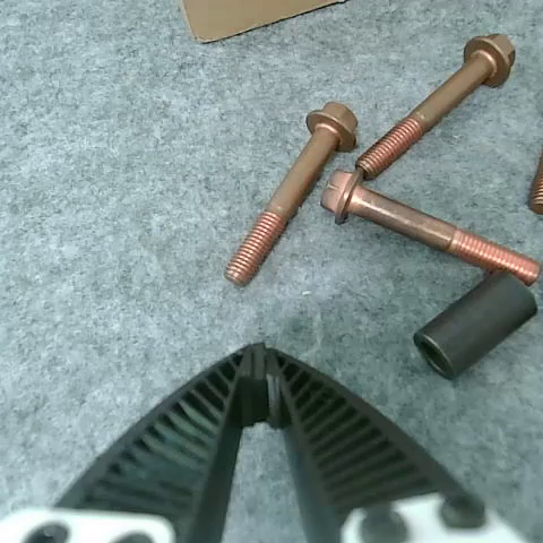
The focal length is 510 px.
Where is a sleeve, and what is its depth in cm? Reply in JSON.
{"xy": [475, 325], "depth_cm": 15.0}
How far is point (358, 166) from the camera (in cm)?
18.6
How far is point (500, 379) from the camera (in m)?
0.16
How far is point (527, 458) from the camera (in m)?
0.15
